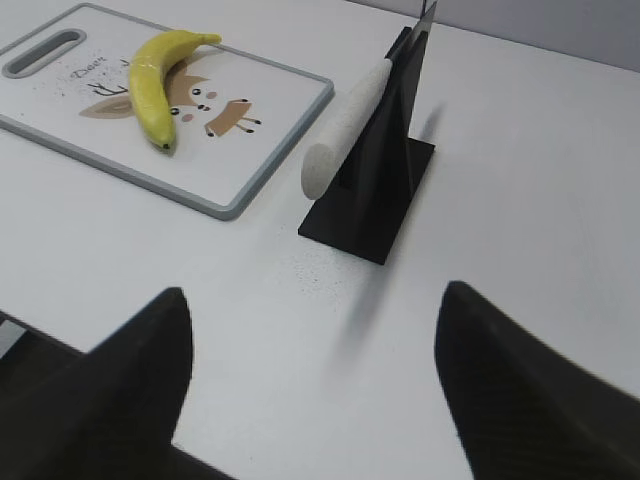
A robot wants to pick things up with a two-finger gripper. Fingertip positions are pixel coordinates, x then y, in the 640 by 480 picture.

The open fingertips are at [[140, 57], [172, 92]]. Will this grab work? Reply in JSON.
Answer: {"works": false, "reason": "slips"}

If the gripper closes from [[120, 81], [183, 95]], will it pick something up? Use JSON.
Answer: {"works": true}

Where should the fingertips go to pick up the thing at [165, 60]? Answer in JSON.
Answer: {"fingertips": [[124, 83], [180, 91]]}

